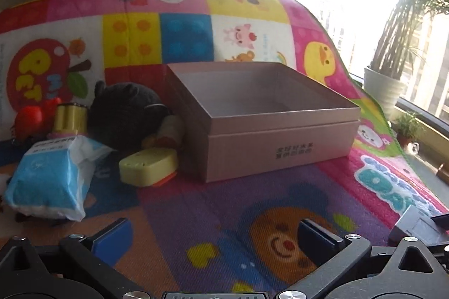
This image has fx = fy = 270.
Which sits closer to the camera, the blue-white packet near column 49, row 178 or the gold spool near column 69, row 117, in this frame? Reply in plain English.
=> Measured from the camera, the closer of the blue-white packet near column 49, row 178 and the gold spool near column 69, row 117 is the blue-white packet.
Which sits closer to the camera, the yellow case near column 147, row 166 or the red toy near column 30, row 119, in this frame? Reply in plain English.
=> Measured from the camera, the closer of the yellow case near column 147, row 166 and the red toy near column 30, row 119 is the yellow case.
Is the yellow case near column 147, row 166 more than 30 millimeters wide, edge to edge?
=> yes
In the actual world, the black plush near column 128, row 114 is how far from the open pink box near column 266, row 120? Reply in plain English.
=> The direct distance between the black plush near column 128, row 114 and the open pink box near column 266, row 120 works out to 137 millimeters.
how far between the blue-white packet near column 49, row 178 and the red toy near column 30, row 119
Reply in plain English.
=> Going straight from the blue-white packet near column 49, row 178 to the red toy near column 30, row 119 covers 148 millimeters.
